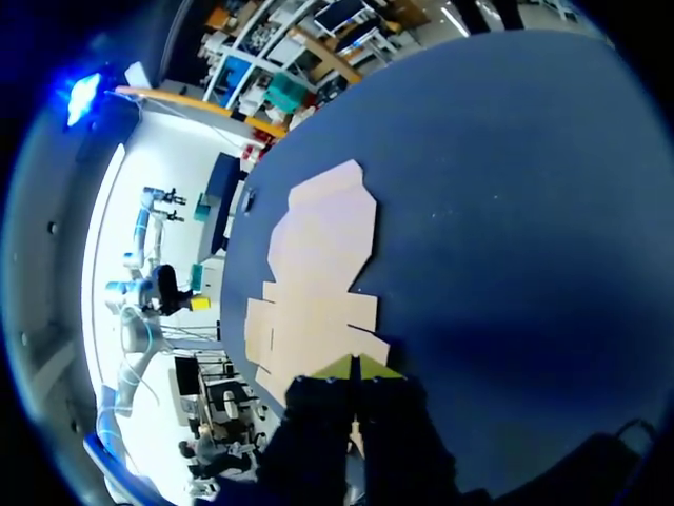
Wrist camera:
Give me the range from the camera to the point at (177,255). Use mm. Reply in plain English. The estimated depth of the point at (177,255) from the camera is 2322 millimeters.
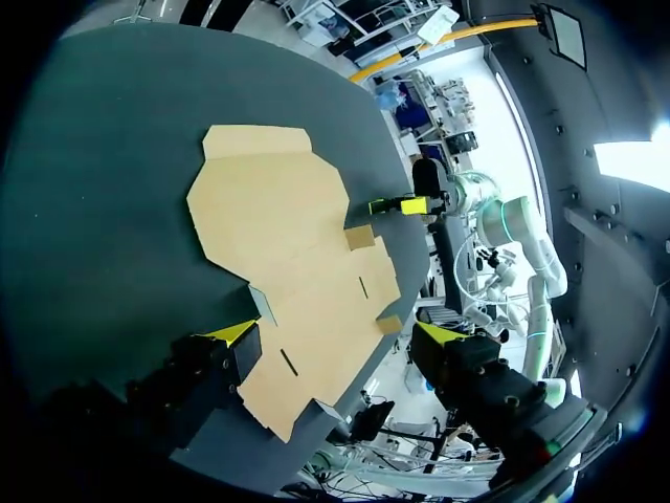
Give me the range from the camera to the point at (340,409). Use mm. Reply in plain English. The estimated depth of the point at (340,409) from the camera is 277 millimeters.
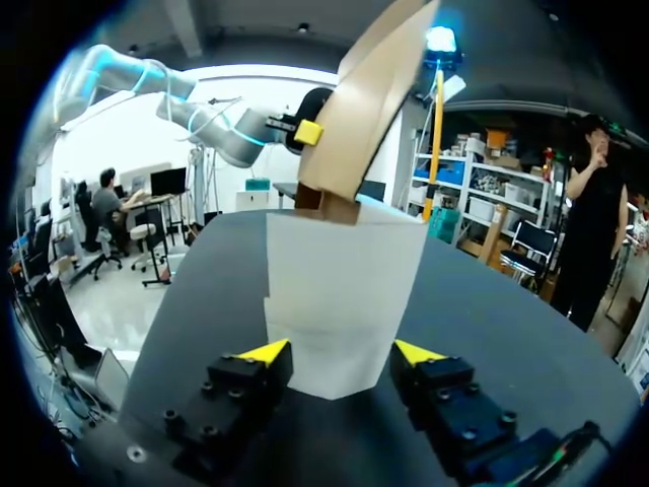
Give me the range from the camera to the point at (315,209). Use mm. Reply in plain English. The estimated depth of the point at (315,209) from the camera is 295 millimeters.
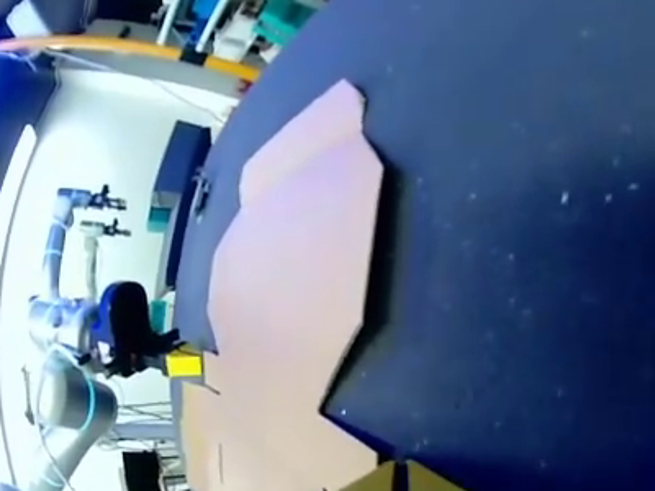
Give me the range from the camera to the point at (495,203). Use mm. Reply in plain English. The estimated depth of the point at (495,203) from the camera is 92 millimeters.
